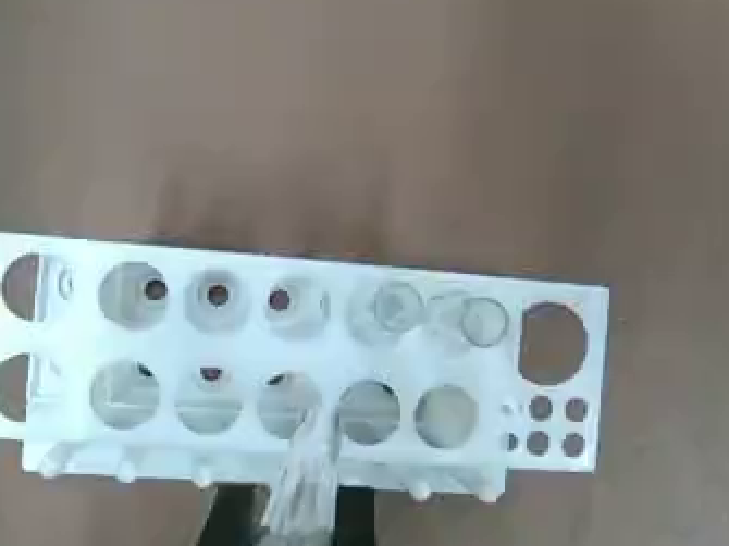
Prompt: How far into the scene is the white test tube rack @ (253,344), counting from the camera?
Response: around 29.3 cm

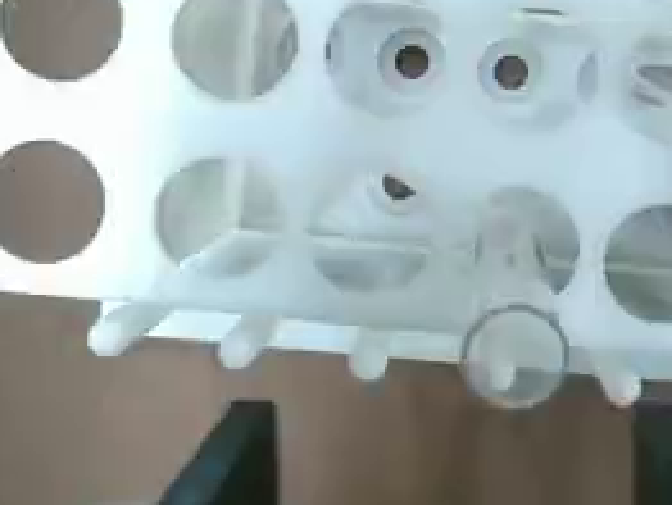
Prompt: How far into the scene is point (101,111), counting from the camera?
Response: around 19.3 cm

